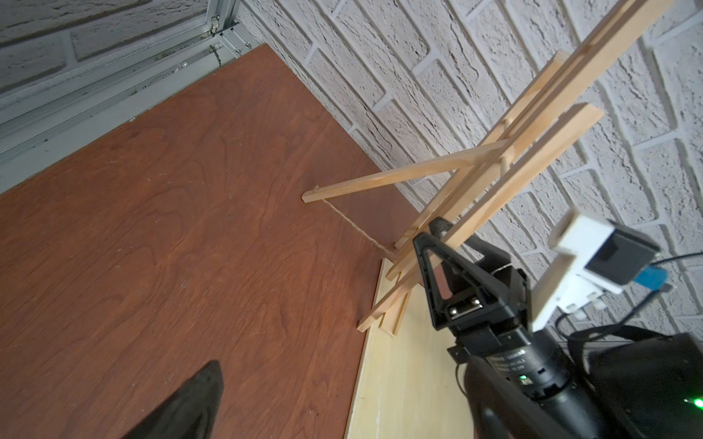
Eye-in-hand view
Operator: how far should the hand go to the side and up or down to be in front of the easel
In m, please.
Robot: Right 0.172 m, then up 0.115 m
Operator: if the hand moves 0.1 m straight ahead, does it still fall short of the easel
Robot: Yes
